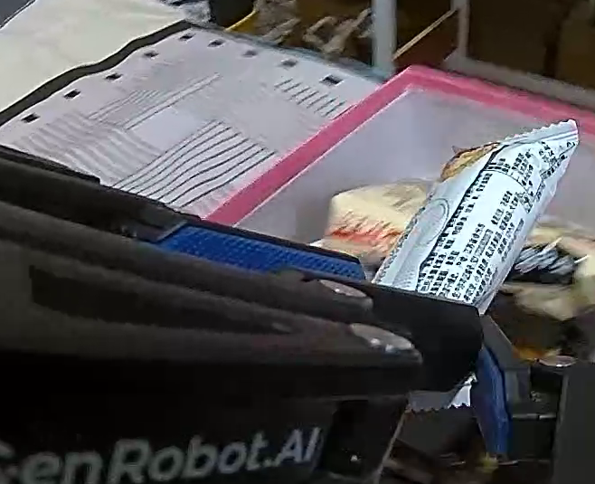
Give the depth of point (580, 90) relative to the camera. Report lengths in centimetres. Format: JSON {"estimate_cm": 126.9}
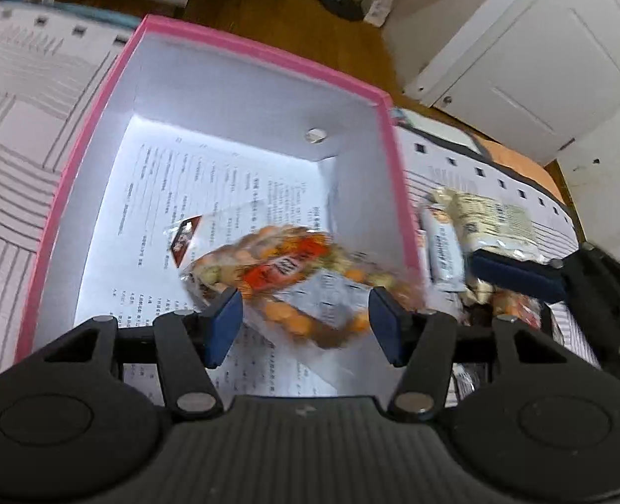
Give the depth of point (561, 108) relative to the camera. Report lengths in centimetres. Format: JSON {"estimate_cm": 131.5}
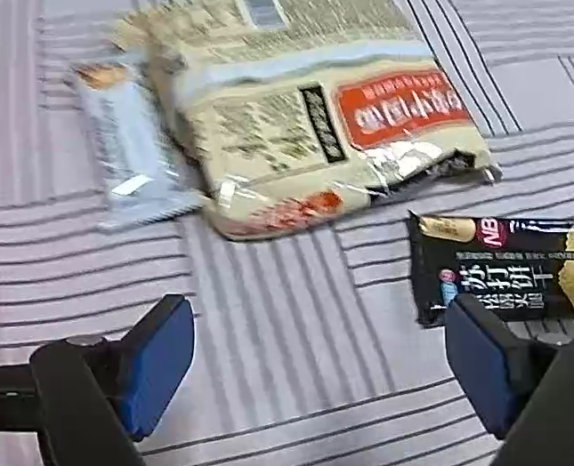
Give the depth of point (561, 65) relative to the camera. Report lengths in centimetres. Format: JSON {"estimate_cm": 41.6}
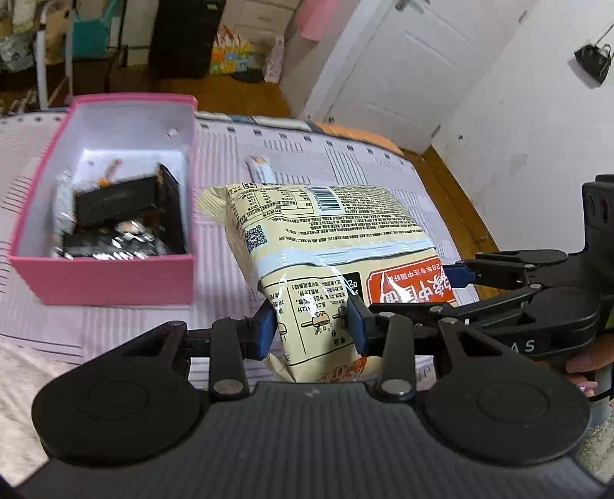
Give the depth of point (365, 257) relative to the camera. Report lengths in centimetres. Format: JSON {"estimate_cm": 15.9}
